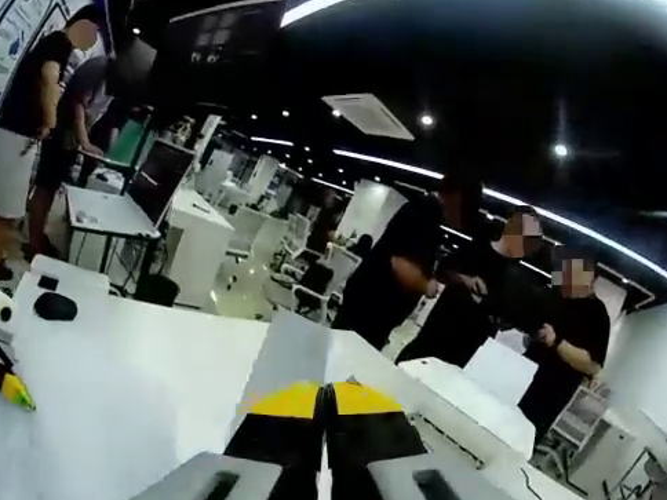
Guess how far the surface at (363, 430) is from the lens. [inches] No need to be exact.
3 inches
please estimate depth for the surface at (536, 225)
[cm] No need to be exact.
124 centimetres
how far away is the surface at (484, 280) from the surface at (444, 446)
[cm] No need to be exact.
92 centimetres
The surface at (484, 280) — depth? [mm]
1284 millimetres
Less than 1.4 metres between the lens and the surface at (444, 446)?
yes
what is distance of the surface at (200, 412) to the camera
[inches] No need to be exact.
16 inches
